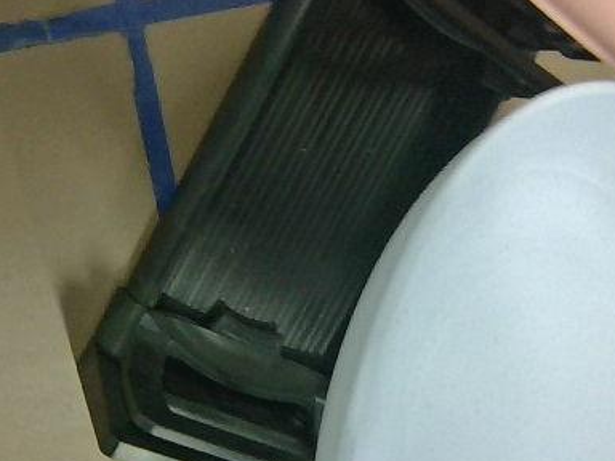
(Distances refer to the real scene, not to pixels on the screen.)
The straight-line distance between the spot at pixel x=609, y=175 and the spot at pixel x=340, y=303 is 0.141 m.
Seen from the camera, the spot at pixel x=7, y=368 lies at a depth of 0.292 m.
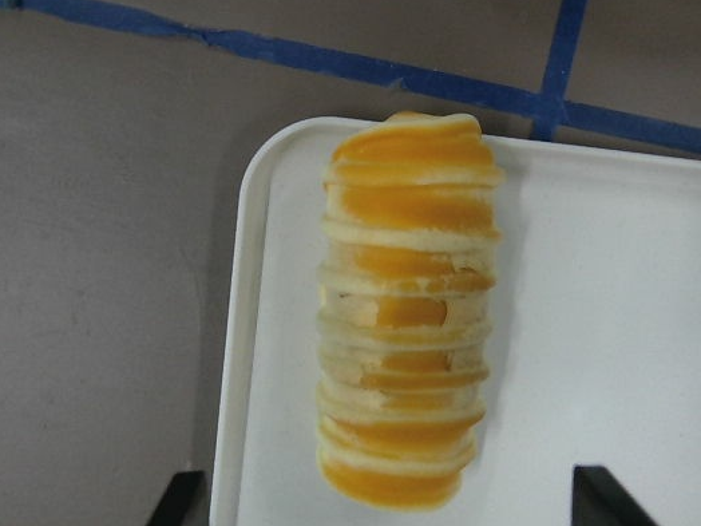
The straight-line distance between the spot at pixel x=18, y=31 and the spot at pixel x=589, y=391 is 0.273 m.
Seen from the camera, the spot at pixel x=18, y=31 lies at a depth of 0.238 m.
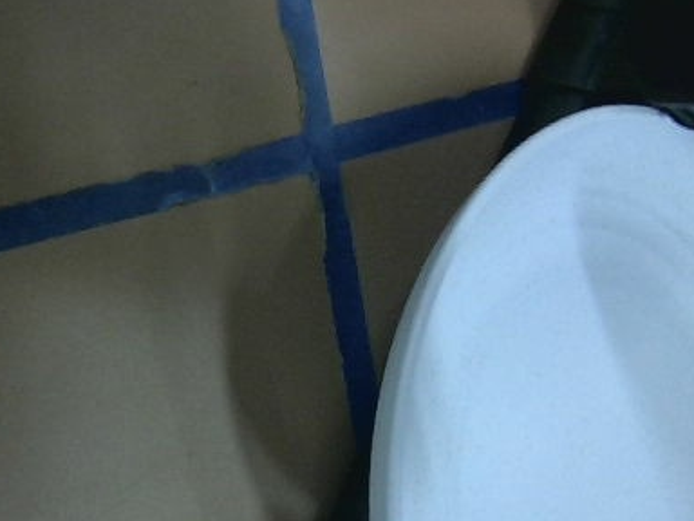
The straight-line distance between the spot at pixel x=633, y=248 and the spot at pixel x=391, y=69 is 0.085 m.
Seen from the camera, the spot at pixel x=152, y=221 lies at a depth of 0.202 m.
